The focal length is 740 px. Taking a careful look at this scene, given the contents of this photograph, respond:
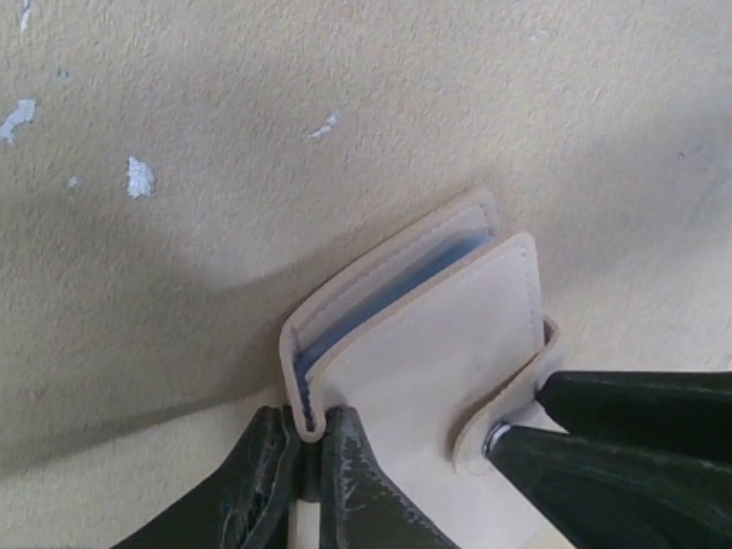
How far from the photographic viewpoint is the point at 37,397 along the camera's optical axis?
0.132m

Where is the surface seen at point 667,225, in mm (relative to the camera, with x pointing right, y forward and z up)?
(88, 219, 14)

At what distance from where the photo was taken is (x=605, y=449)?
14.4 centimetres

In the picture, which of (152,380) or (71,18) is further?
(152,380)

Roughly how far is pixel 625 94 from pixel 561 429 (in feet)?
0.276

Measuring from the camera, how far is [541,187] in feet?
0.601

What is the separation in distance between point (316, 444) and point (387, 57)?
0.243 ft

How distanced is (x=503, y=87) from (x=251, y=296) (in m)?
0.071

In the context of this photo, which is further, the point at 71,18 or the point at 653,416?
the point at 653,416

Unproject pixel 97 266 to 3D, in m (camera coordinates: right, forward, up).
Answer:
(-0.047, 0.128, 0.001)

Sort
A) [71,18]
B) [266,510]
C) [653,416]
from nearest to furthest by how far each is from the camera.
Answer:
[266,510], [71,18], [653,416]

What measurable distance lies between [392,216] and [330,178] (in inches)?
0.75

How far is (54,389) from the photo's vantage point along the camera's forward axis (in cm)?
13.3

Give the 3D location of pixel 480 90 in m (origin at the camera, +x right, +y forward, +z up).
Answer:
(0.024, 0.160, 0.039)

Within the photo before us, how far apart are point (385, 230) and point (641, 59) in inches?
3.17

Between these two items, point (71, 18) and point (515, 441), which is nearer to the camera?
point (71, 18)

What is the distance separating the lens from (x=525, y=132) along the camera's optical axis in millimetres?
172

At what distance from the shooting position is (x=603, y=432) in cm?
16.8

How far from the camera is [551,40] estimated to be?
0.545 ft

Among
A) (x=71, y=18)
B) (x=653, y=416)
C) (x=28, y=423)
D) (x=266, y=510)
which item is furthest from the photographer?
(x=653, y=416)

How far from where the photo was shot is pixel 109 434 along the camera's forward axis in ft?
0.468

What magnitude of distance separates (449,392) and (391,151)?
5.4 centimetres

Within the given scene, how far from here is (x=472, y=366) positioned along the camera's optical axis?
16.6cm
